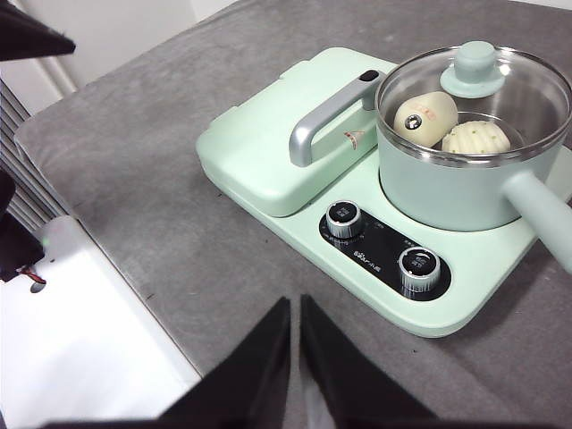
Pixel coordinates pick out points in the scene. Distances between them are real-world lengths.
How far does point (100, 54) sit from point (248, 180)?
1.157 metres

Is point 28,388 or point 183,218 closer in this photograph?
point 28,388

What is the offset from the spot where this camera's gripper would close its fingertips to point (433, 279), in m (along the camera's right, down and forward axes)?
(0.111, 0.023, 0.200)

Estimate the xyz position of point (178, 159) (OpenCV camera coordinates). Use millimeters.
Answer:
(-169, -79, 593)

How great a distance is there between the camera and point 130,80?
774 millimetres

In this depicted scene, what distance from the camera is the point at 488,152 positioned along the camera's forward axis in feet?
1.083

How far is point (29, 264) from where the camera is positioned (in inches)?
19.87

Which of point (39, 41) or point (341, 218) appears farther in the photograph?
point (341, 218)

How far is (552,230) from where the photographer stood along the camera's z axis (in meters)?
0.282

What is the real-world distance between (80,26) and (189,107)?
32.31 inches

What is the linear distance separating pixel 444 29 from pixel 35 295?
0.725m

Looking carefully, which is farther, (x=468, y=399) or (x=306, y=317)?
(x=468, y=399)

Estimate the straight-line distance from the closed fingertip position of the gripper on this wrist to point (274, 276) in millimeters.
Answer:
312

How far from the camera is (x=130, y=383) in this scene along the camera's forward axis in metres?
0.386

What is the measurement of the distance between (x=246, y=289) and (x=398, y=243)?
167mm

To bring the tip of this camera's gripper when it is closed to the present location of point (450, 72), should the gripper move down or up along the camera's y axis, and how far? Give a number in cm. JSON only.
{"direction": "up", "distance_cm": 14.4}

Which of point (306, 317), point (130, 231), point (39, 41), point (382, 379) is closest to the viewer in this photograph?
point (382, 379)

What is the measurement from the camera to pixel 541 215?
292 mm

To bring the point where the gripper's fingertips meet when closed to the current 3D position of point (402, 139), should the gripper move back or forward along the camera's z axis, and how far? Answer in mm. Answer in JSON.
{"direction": "forward", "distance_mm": 201}

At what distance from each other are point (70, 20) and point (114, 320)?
44.76 inches

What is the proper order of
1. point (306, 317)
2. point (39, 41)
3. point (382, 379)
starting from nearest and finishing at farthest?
point (382, 379), point (306, 317), point (39, 41)

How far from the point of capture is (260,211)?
0.420 meters

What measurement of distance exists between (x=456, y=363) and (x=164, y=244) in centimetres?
34.1

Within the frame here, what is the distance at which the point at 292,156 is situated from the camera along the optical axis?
1.329 ft

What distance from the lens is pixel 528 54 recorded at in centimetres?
35.0

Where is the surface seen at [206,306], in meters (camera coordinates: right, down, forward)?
(-0.092, 0.098, 0.425)

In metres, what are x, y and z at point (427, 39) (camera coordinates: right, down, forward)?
(0.224, -0.290, 0.676)
